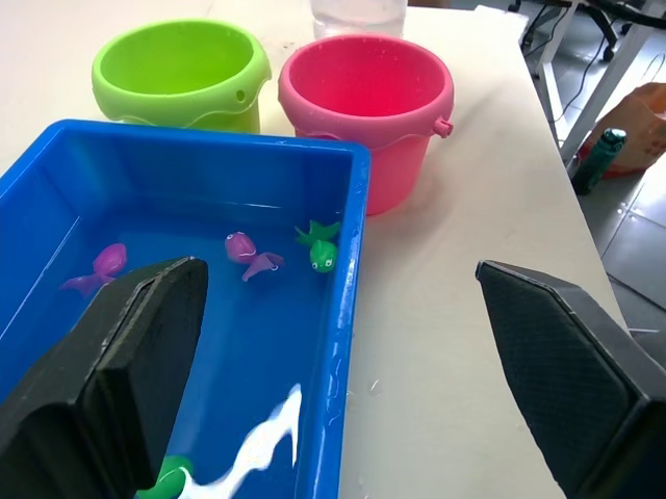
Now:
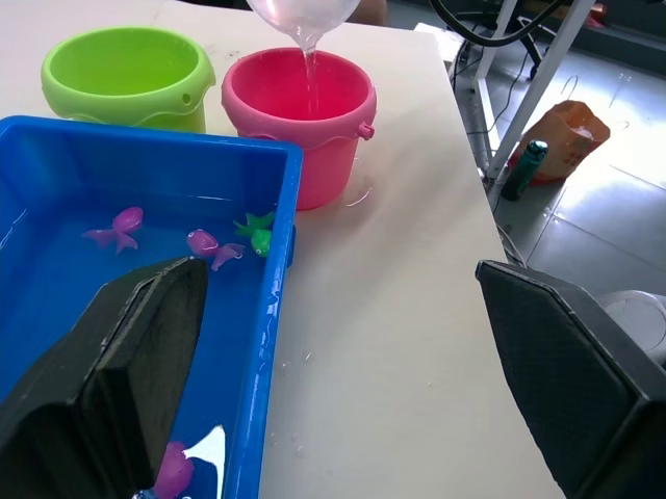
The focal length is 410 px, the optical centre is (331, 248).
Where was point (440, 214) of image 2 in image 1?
[524, 221]
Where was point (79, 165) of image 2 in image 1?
[129, 171]
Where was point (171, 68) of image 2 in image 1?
[224, 62]
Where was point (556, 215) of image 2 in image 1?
[633, 211]
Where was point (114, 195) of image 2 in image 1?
[165, 202]
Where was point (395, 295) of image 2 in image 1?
[475, 318]
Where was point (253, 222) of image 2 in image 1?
[316, 231]
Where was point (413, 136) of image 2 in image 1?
[488, 130]
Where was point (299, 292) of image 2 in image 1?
[363, 312]
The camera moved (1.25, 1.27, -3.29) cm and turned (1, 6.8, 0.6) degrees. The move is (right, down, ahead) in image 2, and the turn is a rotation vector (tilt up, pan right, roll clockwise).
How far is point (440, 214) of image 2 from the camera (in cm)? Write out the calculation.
Same point in image 1: (524, 221)
Lens distortion: small
With the camera's turn undone = (524, 221) rotated by (-1, -6.8, -0.6) degrees = (467, 228)
Parallax in x = 467 − 440 = 27 px
Pixels from centre = 467 − 331 = 136 px
Depth = (focal length × move right − pixels from centre × move ahead) / parallax = (410 × 1.25 − 136 × (-3.29)) / 27 = (512.5 − (-447.44)) / 27 = 959.94 / 27 = 35.6 cm
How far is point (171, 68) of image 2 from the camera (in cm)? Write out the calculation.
Same point in image 1: (224, 62)
Lens distortion: small
With the camera's turn undone = (224, 62) rotated by (-1, -6.8, -0.6) degrees = (169, 65)
Parallax in y = 65 − 68 = -3 px, too small to triangulate
Depth by eye ≈ 33.1 cm
